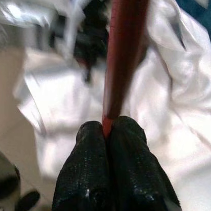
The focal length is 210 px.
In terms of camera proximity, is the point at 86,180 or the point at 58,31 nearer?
the point at 86,180

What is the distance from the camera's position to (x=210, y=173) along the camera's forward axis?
9.97 inches

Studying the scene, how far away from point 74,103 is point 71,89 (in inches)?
0.90

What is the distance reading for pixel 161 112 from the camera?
11.04 inches

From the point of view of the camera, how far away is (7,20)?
0.778 ft

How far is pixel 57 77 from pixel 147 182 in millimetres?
270

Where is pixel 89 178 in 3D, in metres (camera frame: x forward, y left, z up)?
(0.058, 0.005, -0.021)

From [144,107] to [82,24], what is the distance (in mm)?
132

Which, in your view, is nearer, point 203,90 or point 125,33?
point 125,33

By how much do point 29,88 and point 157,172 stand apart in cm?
26.9

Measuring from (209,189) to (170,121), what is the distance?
0.286ft

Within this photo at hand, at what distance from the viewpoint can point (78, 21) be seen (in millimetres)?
243

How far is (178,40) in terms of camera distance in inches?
12.54

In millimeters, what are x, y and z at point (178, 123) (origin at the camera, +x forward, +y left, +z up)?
(272, -93, -24)

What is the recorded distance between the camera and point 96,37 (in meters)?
0.255

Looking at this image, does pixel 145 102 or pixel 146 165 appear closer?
pixel 146 165

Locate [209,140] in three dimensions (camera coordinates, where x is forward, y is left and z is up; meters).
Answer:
(0.263, -0.127, -0.043)

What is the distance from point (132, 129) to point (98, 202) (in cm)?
3.3

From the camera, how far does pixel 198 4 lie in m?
0.548

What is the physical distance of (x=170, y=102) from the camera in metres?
0.293

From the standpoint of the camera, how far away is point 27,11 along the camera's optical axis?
24.4cm
